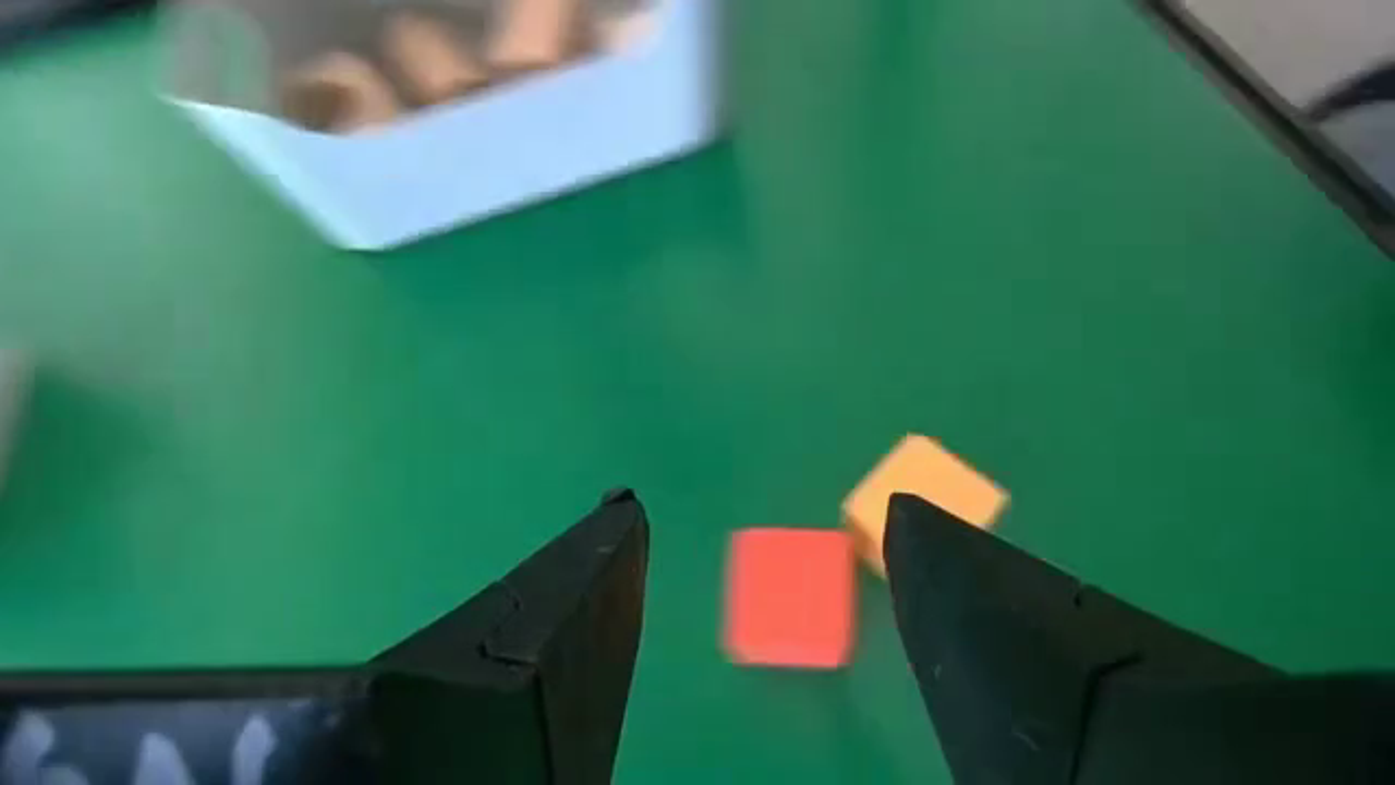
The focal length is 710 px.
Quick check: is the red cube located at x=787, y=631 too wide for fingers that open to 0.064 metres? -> no
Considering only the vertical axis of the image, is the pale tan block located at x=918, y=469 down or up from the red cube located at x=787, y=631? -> up
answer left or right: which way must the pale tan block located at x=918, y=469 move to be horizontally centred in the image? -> left
